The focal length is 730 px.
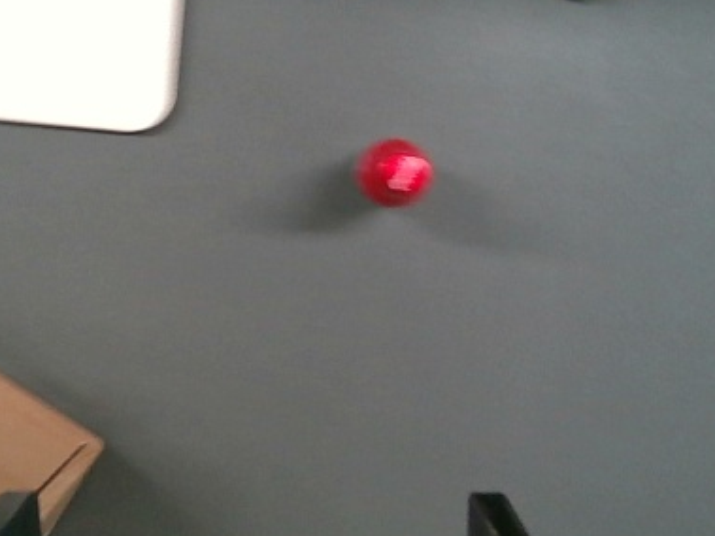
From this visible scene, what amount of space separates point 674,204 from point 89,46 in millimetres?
541

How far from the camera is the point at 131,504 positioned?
665 mm

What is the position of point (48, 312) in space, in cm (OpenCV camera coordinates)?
(-28.3, 4.1, 64.2)

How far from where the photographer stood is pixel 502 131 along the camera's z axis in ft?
2.160

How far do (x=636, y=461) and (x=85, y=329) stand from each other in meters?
0.522

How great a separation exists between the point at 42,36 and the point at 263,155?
223mm

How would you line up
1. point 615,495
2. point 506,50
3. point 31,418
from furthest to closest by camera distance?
point 615,495 → point 506,50 → point 31,418

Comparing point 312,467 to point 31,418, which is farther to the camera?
point 312,467

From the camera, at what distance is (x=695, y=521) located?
70.9cm

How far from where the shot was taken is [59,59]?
0.620 metres

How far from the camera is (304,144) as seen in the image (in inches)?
25.41

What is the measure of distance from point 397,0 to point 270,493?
461 mm

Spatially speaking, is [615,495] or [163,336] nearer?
[163,336]

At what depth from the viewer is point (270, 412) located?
0.667 metres

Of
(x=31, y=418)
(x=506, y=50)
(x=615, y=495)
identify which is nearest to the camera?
(x=31, y=418)

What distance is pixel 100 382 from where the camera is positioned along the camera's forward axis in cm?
65.2

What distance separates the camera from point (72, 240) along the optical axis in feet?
2.091

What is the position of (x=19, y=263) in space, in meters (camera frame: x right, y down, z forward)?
(-0.307, -0.004, 0.635)

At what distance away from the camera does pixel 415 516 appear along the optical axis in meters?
0.687

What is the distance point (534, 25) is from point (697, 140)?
0.178m

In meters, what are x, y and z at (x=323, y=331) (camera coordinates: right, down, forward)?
(-0.032, 0.057, 0.663)

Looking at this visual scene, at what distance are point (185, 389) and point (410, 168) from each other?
1.056ft
